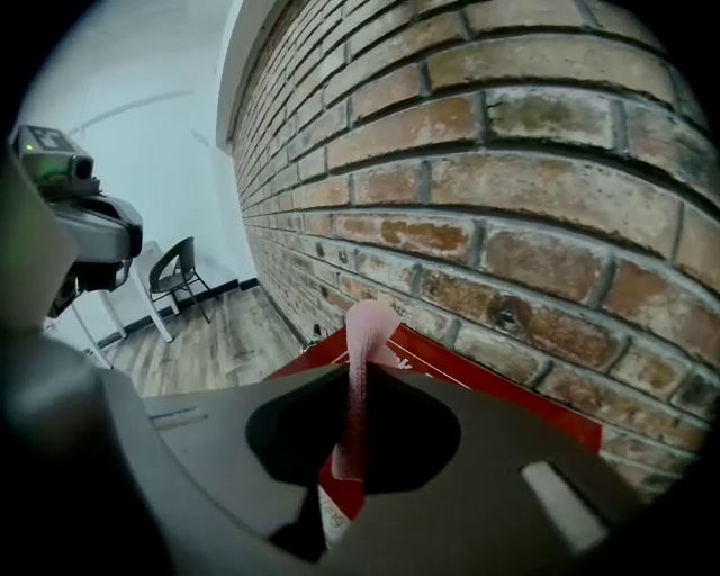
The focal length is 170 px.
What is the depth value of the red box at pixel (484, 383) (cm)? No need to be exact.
14 cm
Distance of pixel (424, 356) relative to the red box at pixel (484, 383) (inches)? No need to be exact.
3 in
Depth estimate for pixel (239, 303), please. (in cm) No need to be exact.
137 cm
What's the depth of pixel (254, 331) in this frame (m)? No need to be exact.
1.03 m
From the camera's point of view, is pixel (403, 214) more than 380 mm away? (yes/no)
no
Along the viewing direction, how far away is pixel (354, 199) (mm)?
243 mm
